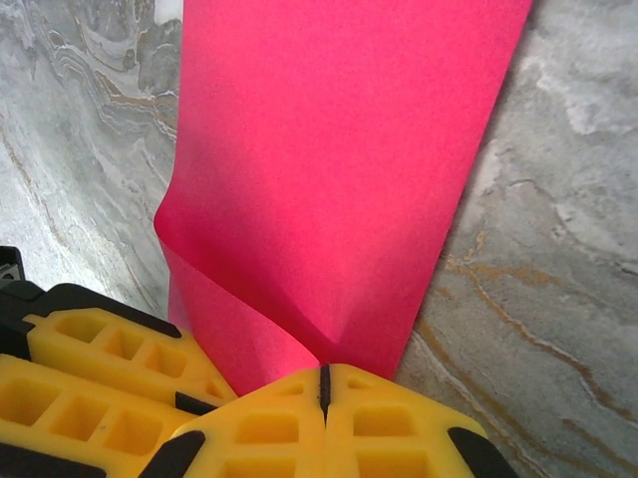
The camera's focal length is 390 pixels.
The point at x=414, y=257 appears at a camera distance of 80 mm.
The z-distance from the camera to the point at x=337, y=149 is 86 mm.
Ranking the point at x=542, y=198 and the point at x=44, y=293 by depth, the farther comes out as the point at x=44, y=293.
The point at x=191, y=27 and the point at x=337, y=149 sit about 62 mm from each other.
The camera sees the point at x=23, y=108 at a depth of 218 mm.
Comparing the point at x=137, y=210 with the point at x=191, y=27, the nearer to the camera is the point at x=191, y=27.
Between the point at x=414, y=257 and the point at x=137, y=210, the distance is 121 mm.
